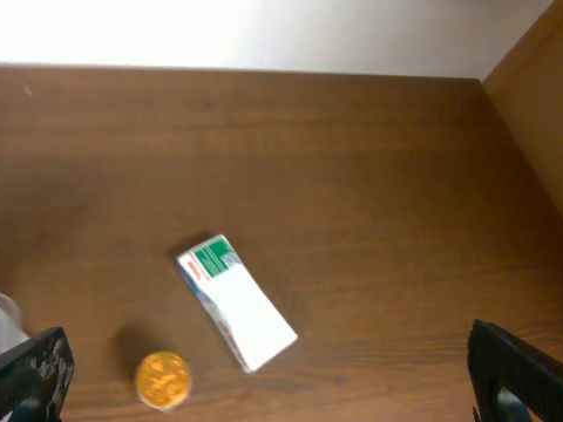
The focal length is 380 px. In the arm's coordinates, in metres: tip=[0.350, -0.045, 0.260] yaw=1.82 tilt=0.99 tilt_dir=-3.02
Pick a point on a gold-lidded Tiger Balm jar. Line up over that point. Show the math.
Gold-lidded Tiger Balm jar: pixel (164, 375)
Going straight down, the gripper lands at: (192, 412)
Gap right in the image ≈ -0.026 m
Gap up in the image ≈ 0.022 m
Image right, in the arm's axes = (cos(yaw), sin(yaw)) = (cos(1.82), sin(1.82)) = (-0.247, 0.969)
Image up, in the arm's axes = (-sin(yaw), cos(yaw)) = (-0.969, -0.247)
Move = gap right × image right + gap up × image up = -0.026 × (-0.247, 0.969) + 0.022 × (-0.969, -0.247) = (-0.015, -0.031) m
New position = tip + move = (0.350, -0.045) + (-0.015, -0.031) = (0.335, -0.076) m
Distance to move = √((-0.015)² + (-0.031)²) = 0.034 m
Lined up to begin with (within 0.02 m)? 0.034 ≥ 0.02, so no
